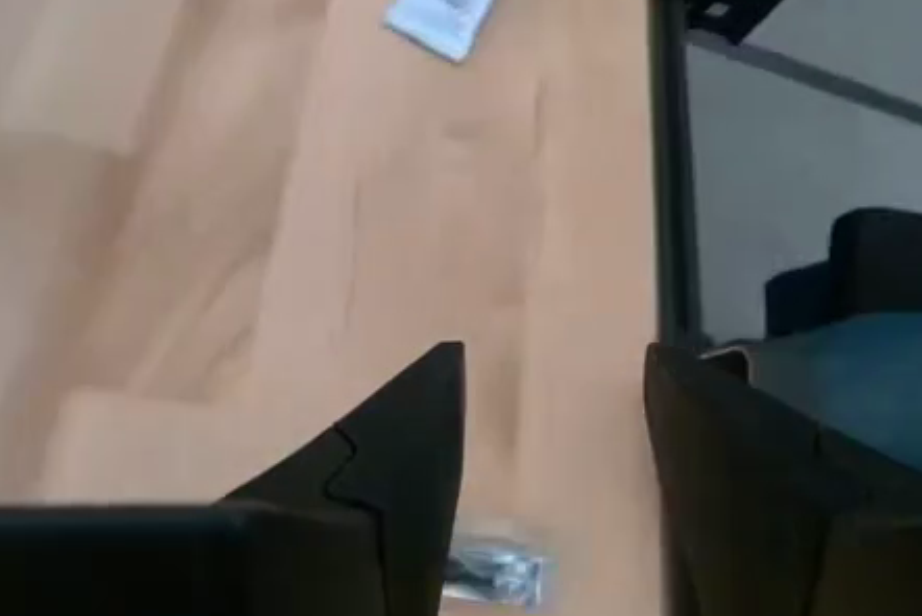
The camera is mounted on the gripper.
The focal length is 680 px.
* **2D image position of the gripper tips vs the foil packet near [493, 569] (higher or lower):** Higher
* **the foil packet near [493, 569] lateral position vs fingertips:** Left 1.2 centimetres
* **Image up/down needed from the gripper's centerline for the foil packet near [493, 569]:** Down
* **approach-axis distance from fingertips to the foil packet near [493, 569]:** 6.5 centimetres
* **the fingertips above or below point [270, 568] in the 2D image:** Above
